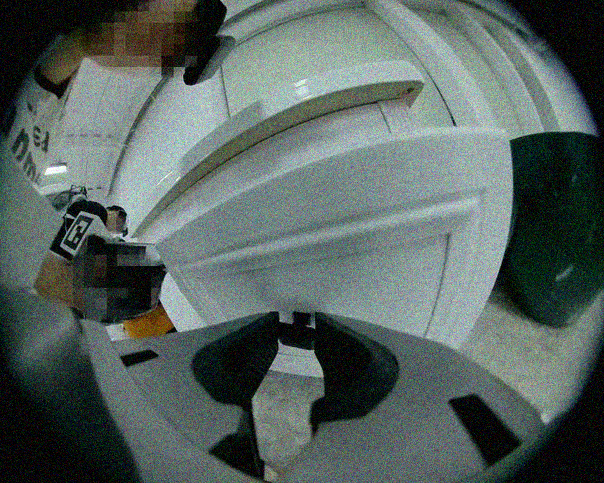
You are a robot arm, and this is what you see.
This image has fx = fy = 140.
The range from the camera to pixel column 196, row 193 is 26.6 cm.
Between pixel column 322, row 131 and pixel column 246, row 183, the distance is 15.0 cm.
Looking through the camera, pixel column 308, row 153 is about 19.4 cm away.
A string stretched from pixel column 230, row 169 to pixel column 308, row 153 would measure 14.6 cm.
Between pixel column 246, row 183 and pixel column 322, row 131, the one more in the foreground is pixel column 322, row 131.
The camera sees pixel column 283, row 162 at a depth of 20.7 cm.
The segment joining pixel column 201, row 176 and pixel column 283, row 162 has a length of 19.2 cm.
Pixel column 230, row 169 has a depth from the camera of 23.2 cm.
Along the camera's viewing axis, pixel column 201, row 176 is 25.3 cm out.
